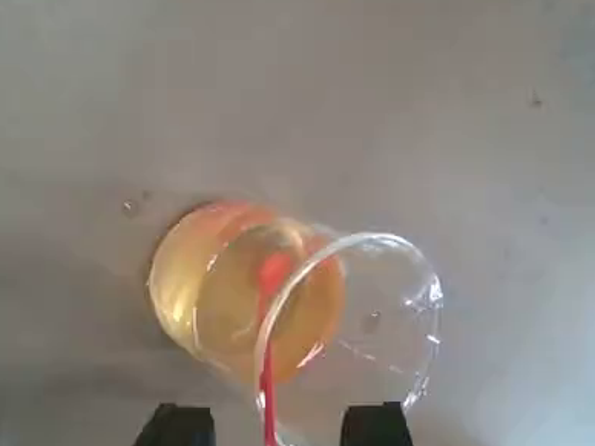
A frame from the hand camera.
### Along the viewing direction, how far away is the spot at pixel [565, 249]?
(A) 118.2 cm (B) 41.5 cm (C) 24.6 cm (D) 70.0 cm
(B) 41.5 cm

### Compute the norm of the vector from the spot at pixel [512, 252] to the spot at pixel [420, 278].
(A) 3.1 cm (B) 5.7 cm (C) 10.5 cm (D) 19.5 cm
(D) 19.5 cm

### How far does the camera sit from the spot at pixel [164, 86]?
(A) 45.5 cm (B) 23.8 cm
(B) 23.8 cm

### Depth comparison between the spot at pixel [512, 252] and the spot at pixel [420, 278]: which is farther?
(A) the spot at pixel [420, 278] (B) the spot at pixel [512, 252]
(B) the spot at pixel [512, 252]

